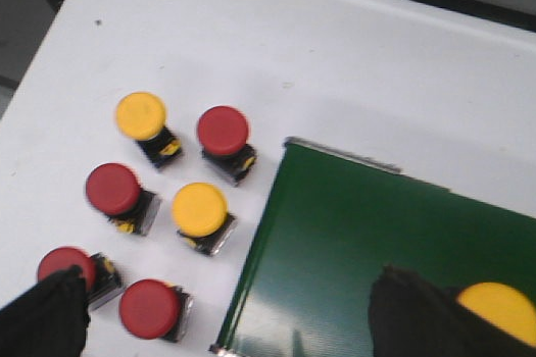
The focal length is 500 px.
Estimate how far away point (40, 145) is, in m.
0.443
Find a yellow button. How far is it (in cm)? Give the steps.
Location: (140, 111)
Edges: (116, 116), (165, 116)
Size in the image = 165 − 116 = 49 px
Real size ≈ 3.5 cm
Distance = focal length × real size / size in the image = 500 × 3.5 / 49 = 35.7 cm
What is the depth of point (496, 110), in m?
0.421
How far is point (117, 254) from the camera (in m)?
0.409
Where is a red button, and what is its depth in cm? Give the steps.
Location: (149, 306)
Edges: (119, 309), (180, 309)
Size in the image = 180 − 119 = 61 px
Real size ≈ 3.8 cm
Distance = focal length × real size / size in the image = 500 × 3.8 / 61 = 31.1 cm
